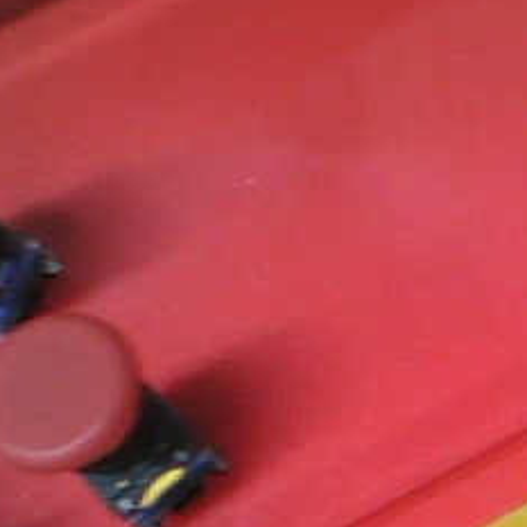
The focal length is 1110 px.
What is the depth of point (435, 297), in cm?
33.7
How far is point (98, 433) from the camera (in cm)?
25.0
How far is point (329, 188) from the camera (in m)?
0.352
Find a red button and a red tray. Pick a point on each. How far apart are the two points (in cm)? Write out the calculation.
Red button: at (59, 405), depth ≈ 25.2 cm
Red tray: at (446, 170), depth ≈ 35.0 cm
Gap across the image ≈ 11.6 cm
Depth gap = 35.0 - 25.2 = 9.8 cm
Straight-line distance = √(gap across the image² + depth gap²) = √(11.6² + 9.8²) = 15.2 cm
